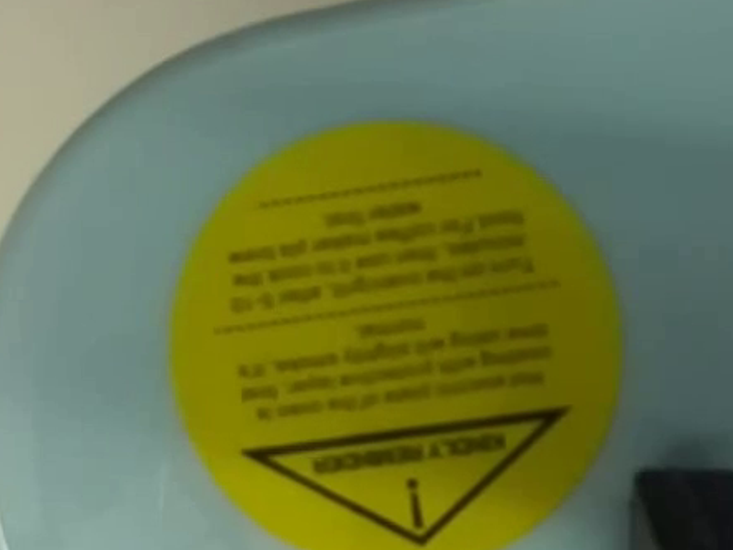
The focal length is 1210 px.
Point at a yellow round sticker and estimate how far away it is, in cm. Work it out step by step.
Pixel: (397, 332)
Edges: (171, 347), (619, 347)
Size in the image = 619 - 171 = 448 px
Real size: about 6.4 cm
Depth = focal length * real size / size in the image = 1210 * 6.4 / 448 = 17.3 cm
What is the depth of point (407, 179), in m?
0.169
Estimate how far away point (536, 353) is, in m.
0.172
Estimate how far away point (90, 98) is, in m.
0.368
